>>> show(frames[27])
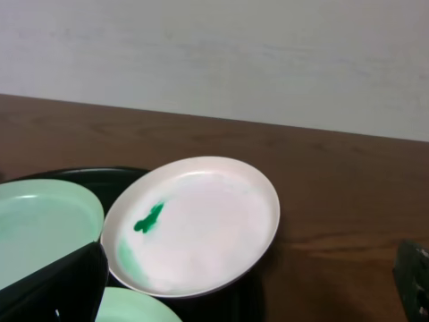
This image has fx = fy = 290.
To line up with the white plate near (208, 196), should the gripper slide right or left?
Left
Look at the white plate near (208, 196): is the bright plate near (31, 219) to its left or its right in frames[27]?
Left
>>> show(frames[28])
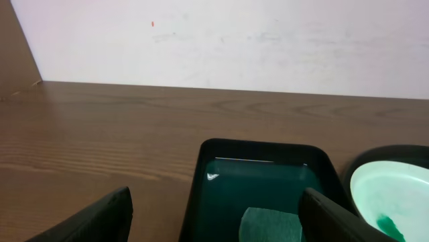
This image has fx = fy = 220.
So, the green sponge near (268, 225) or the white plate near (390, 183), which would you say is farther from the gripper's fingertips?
The white plate
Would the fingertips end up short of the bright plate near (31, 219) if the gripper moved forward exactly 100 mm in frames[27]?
Yes
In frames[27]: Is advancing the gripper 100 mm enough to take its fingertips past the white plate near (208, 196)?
No
